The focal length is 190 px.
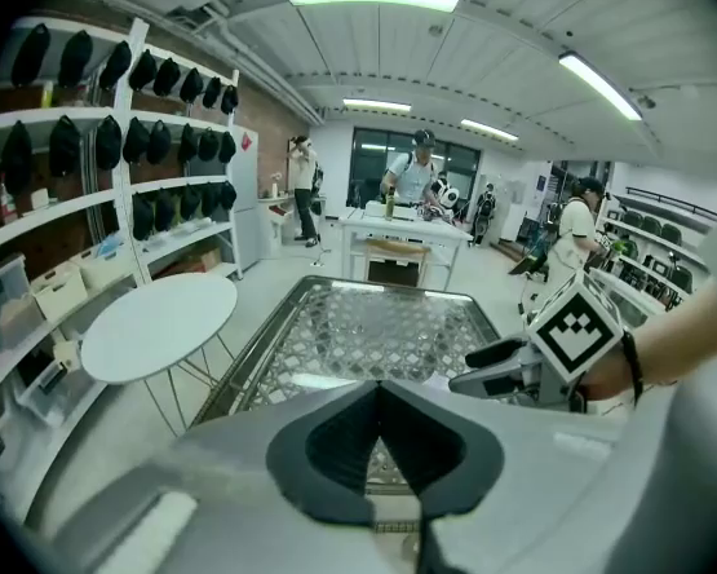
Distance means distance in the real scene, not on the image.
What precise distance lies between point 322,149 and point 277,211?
3.150m

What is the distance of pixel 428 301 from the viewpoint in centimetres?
61.9

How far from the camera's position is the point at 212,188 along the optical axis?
129.3 centimetres

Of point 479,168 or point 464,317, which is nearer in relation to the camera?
point 464,317

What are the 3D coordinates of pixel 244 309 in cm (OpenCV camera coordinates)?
(-95.8, 18.8, 153.7)

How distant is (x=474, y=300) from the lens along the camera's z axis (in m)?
0.629

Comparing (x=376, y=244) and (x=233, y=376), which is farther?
(x=376, y=244)

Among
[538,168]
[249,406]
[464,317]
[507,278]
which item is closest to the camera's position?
[249,406]

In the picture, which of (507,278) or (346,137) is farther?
(346,137)

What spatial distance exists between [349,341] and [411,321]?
0.622 feet

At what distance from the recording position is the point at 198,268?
153.4cm

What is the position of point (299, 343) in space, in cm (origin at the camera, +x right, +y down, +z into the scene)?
(-13.9, 13.0, 43.8)

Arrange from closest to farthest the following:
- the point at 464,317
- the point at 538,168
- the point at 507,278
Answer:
the point at 464,317
the point at 507,278
the point at 538,168

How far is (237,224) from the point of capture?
5.903ft

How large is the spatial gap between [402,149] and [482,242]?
326.6cm

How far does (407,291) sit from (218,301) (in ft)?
1.947

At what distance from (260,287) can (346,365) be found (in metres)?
1.756

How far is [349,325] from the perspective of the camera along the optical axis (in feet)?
1.658

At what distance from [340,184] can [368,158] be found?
3.376 ft

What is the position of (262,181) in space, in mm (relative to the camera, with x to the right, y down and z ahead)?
(-1679, -1818, 3021)

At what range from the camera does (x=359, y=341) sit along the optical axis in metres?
0.455

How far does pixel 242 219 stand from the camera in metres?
1.872

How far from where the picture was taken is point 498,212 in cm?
427.9
